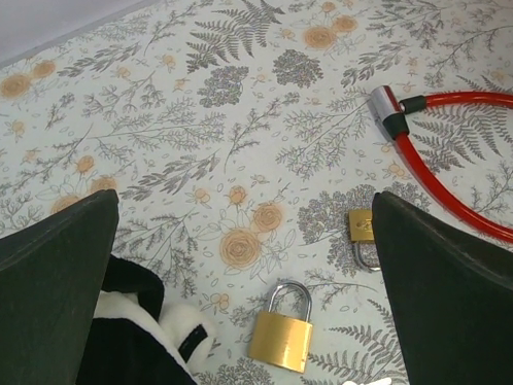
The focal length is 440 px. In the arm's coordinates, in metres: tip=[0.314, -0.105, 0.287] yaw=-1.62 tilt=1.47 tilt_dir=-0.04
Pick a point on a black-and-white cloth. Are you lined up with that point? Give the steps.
Black-and-white cloth: at (145, 324)
Going straight down, the gripper lands at: (271, 341)
Gap right in the picture ≈ -0.094 m
Gap up in the picture ≈ 0.005 m
Picture right, in the arm's axes = (cos(yaw), sin(yaw)) = (cos(-1.62), sin(-1.62)) = (-0.049, -0.999)
Picture up, in the arm's axes = (-sin(yaw), cos(yaw)) = (0.999, -0.049)
Move = gap right × picture right + gap up × picture up = -0.094 × (-0.049, -0.999) + 0.005 × (0.999, -0.049) = (0.010, 0.094) m
Goal = tip + move = (0.314, -0.105) + (0.010, 0.094) = (0.324, -0.011) m
Distance to move = √(0.010² + 0.094²) = 0.095 m
Lined up (within 0.02 m)? 0.095 ≥ 0.02, so no
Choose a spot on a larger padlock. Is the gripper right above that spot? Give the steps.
Larger padlock: at (280, 333)
Going straight down, the gripper lands at: (271, 341)
Gap right in the picture ≈ 0.008 m
Gap up in the picture ≈ 0.006 m
Picture right, in the arm's axes = (cos(yaw), sin(yaw)) = (cos(-1.62), sin(-1.62)) = (-0.049, -0.999)
Picture up, in the arm's axes = (-sin(yaw), cos(yaw)) = (0.999, -0.049)
Move = gap right × picture right + gap up × picture up = 0.008 × (-0.049, -0.999) + 0.006 × (0.999, -0.049) = (0.006, -0.008) m
Goal = tip + move = (0.314, -0.105) + (0.006, -0.008) = (0.320, -0.113) m
Distance to move = √(0.006² + (-0.008)²) = 0.010 m
Lined up (within 0.02 m)? 0.010 < 0.02, so yes
